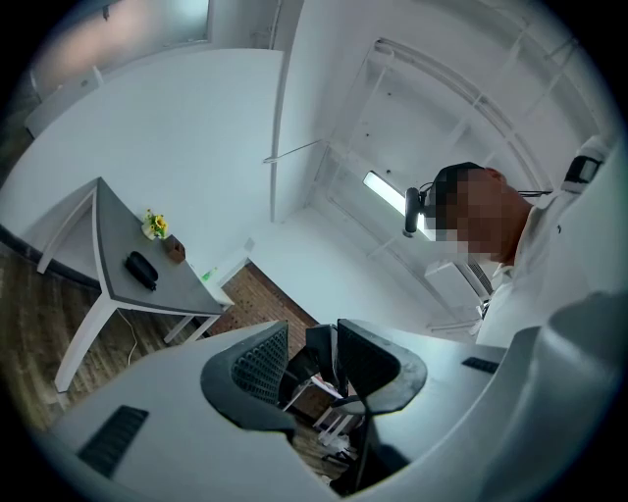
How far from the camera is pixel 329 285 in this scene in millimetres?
2555

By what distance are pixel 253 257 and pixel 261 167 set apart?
1.51 m

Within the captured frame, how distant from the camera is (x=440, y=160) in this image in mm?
1383

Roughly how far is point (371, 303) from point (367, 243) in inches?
45.84

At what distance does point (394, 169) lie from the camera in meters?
1.85

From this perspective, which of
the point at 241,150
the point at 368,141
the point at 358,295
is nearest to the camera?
the point at 241,150

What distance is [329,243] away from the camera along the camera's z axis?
114.47 inches

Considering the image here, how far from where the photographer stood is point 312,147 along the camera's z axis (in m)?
1.79

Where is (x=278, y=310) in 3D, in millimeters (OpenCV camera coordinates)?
(-569, 1004, 2342)

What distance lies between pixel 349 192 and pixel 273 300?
7.566 feet

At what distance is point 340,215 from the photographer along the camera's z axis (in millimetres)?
2842

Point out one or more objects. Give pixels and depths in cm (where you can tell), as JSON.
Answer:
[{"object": "black glasses case", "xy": [141, 271]}, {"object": "brown box", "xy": [174, 248], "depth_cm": 95.9}, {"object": "grey table", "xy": [172, 286]}]

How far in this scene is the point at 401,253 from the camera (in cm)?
260.6

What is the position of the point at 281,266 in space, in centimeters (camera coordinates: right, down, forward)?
(-53.4, 27.4, 249.9)

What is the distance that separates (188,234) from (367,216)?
2656mm

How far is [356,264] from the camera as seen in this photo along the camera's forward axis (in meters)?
2.87

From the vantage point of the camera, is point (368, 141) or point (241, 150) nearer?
point (241, 150)

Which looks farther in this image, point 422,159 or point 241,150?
point 422,159
